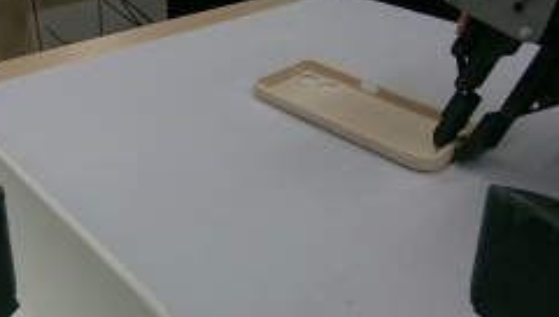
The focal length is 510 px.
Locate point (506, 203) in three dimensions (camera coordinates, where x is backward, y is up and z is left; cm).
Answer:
(-8.7, -0.7, -3.6)

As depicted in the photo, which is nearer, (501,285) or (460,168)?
(501,285)

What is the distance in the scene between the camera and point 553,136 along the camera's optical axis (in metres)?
0.432

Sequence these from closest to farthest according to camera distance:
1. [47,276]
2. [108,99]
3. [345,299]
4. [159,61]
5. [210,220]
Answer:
[47,276] → [345,299] → [210,220] → [108,99] → [159,61]

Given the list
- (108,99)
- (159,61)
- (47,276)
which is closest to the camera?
(47,276)

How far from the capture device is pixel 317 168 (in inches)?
14.19

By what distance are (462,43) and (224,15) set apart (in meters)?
0.392

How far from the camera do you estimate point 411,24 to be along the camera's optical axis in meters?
0.631

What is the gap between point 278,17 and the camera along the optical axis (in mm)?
627

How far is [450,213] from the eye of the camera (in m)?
0.334

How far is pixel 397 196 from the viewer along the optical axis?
0.342 meters

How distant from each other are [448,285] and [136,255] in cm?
16.7

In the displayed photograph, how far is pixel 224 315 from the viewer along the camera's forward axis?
24.3 centimetres

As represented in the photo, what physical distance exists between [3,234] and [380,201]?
0.276 metres

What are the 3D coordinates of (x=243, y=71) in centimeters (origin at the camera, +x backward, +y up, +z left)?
(-48.7, 8.4, 3.6)

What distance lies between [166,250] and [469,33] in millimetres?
238

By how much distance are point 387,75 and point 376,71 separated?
0.046 feet

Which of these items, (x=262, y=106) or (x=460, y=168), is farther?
(x=262, y=106)

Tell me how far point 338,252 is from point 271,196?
6.1 centimetres

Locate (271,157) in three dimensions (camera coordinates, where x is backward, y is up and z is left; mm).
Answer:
(-368, 1, 7)

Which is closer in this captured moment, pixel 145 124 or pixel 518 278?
pixel 518 278

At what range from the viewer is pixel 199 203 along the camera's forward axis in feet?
1.031

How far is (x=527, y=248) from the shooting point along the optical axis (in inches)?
3.27
